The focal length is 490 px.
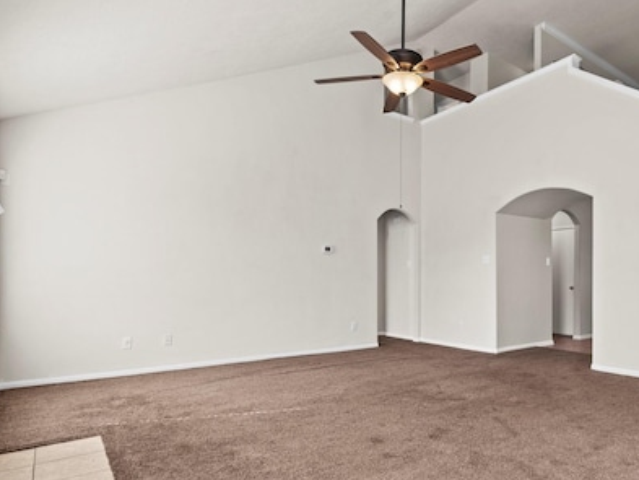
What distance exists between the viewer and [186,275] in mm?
5905

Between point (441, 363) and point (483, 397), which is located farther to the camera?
point (441, 363)

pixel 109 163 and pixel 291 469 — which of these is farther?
pixel 109 163

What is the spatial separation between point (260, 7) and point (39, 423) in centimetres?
367

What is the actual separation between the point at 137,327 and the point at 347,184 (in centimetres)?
321

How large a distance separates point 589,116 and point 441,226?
2.63m

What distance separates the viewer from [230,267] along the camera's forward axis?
6.13 meters

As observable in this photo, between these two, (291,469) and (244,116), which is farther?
(244,116)

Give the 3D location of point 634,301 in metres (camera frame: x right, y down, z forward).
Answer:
(3.32, 0.64, 4.73)

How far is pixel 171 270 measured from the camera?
585 centimetres

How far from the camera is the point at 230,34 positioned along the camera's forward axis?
476cm

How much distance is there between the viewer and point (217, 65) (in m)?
5.58

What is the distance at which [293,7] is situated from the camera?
4.60 m

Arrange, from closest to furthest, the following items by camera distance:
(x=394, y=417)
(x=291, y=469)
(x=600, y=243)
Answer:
1. (x=291, y=469)
2. (x=394, y=417)
3. (x=600, y=243)

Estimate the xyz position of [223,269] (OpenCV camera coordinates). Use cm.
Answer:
(-109, 36, 610)

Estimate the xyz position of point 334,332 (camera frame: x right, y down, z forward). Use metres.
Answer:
(0.22, 1.28, 6.76)

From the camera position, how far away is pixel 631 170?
4.83 metres

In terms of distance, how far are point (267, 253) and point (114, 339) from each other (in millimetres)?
1923

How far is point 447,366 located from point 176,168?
3.80 meters

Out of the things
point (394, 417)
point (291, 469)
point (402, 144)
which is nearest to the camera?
point (291, 469)

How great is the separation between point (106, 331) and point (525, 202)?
5.23 meters

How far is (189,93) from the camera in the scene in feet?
19.8

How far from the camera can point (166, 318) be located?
579 centimetres
